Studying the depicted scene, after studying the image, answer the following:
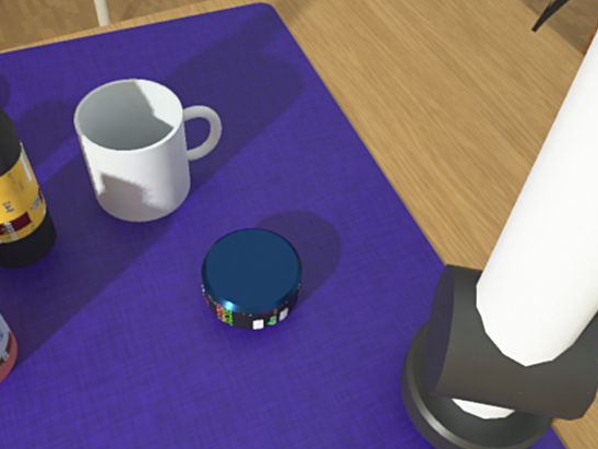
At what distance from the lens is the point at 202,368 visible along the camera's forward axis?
1.743ft

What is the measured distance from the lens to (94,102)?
0.58m

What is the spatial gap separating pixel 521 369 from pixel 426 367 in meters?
0.08

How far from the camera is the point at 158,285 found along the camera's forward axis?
57.3cm

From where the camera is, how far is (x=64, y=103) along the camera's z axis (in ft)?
2.27

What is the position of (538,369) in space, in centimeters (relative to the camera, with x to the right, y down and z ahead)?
(15.4, 9.3, 41.2)

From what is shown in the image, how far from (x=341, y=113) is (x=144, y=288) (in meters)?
0.29

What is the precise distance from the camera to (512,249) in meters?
0.37

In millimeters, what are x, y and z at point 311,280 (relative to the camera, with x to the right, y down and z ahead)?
(12, 50, 585)

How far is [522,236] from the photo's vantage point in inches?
13.96

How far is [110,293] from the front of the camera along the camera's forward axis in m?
0.57

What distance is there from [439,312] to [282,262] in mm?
149

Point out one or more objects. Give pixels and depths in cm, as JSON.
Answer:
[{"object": "can", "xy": [251, 278], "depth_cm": 54.2}, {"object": "mug", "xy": [132, 127], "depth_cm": 62.9}]

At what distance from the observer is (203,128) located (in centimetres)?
68.5
